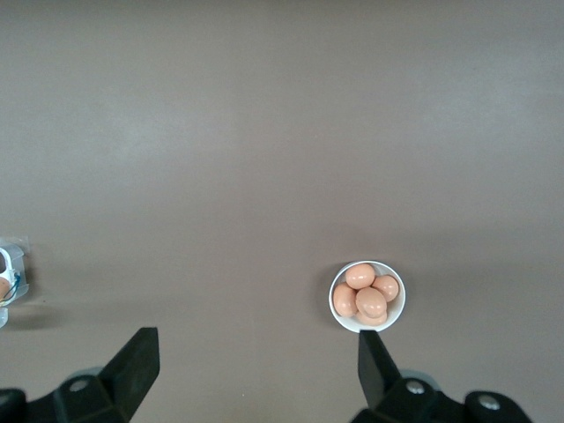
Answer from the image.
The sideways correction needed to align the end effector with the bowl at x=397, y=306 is 19.1 centimetres right.
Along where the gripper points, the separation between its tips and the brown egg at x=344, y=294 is 35.6 centimetres.
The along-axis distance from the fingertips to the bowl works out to 35.5 centimetres.
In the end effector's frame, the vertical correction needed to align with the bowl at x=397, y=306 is 12.9 centimetres down.
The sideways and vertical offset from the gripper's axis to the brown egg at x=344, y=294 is 10.7 centimetres right and 11.0 centimetres down.
